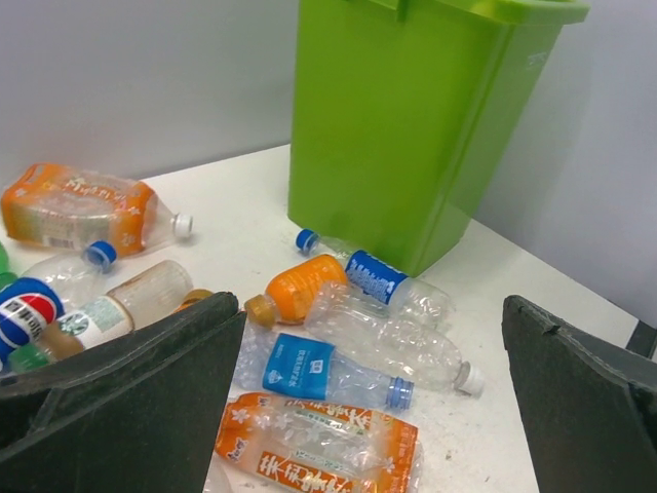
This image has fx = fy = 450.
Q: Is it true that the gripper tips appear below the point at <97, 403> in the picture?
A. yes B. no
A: B
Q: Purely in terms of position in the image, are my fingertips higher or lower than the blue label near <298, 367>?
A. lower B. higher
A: B
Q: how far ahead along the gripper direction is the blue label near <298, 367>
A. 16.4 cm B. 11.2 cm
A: B
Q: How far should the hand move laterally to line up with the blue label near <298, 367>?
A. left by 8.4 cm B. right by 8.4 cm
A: A
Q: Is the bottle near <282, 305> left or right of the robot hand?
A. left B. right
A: A
